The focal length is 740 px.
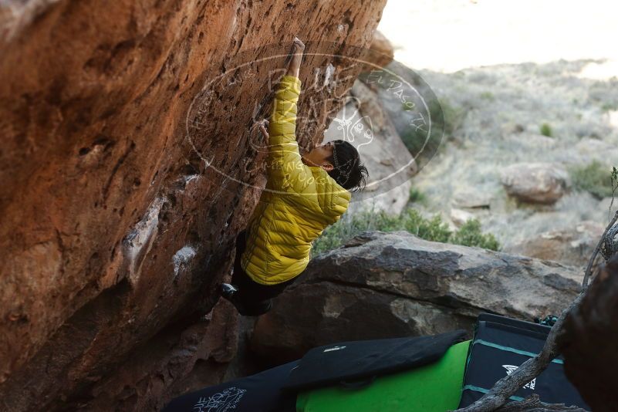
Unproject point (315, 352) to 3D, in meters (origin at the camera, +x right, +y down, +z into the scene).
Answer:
(0.03, 0.77, 3.94)

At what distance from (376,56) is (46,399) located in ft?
13.5

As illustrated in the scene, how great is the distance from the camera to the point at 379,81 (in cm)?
379

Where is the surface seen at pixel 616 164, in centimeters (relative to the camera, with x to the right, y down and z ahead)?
(596, -80, 1441)

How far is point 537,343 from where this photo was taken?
360 centimetres

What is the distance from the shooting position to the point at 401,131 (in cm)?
504

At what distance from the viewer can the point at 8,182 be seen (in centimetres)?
206

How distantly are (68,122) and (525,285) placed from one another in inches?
155

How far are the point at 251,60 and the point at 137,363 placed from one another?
6.94ft

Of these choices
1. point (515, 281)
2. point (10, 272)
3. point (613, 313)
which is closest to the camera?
point (613, 313)

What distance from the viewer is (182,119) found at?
293 centimetres

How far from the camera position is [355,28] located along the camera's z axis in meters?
4.57

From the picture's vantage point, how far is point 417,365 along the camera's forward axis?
3539 mm

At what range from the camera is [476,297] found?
17.0 ft

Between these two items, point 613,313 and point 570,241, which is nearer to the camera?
point 613,313

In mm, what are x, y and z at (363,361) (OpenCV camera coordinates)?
(270, 767, 3666)

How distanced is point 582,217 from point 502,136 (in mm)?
3487

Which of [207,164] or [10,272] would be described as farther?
[207,164]

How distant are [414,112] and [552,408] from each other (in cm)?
161

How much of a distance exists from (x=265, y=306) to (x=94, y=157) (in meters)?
2.12

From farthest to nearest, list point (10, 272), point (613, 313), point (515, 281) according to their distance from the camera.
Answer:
point (515, 281) → point (10, 272) → point (613, 313)

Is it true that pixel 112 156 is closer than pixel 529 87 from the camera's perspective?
Yes

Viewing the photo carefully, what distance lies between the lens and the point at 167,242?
350 cm
